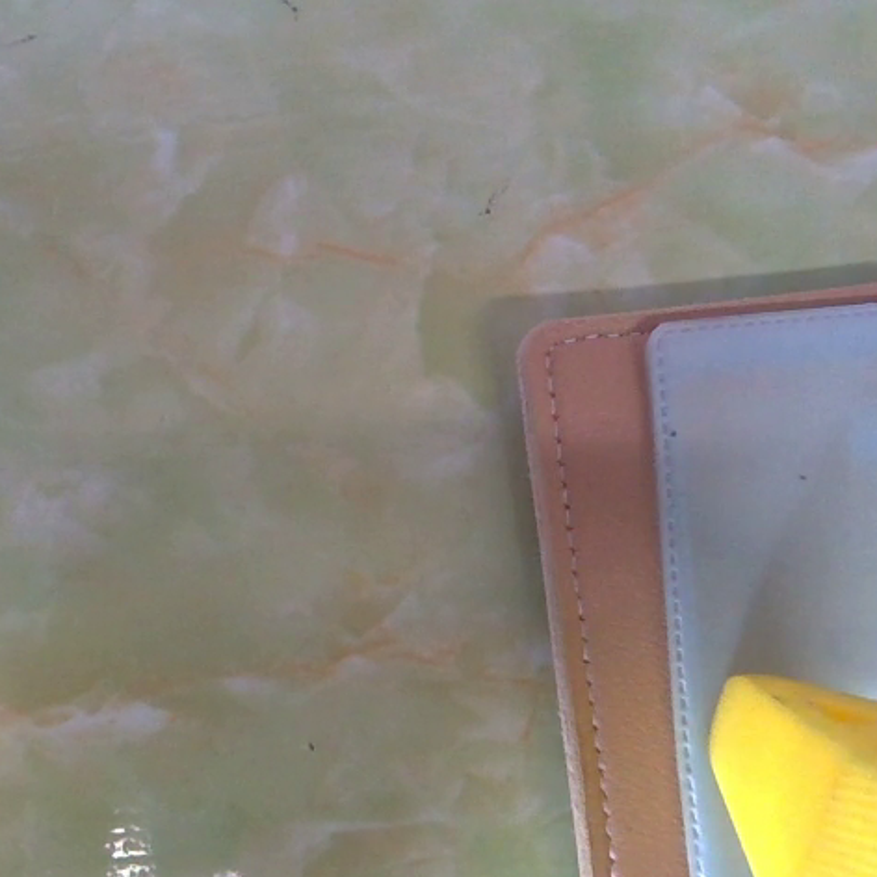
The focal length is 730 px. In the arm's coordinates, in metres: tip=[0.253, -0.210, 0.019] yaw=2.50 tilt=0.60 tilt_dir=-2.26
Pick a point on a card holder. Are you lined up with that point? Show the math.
Card holder: at (792, 418)
Spot straight below the gripper: (347, 655)
Offset right in the picture ~ 0.061 m
Offset up in the picture ~ 0.033 m
Picture right, in the arm's axes = (cos(yaw), sin(yaw)) = (cos(2.50), sin(2.50)) = (-0.801, 0.598)
Picture up, in the arm's axes = (-sin(yaw), cos(yaw)) = (-0.598, -0.801)
Move = offset right * picture right + offset up * picture up = 0.061 * (-0.801, 0.598) + 0.033 * (-0.598, -0.801) = (-0.069, 0.010) m
Target = tip + move = (0.253, -0.210) + (-0.069, 0.010) = (0.184, -0.200) m
Distance to move = sqrt((-0.069)**2 + 0.010**2) = 0.070 m
Lined up (within 0.02 m)? 0.070 >= 0.02, so no
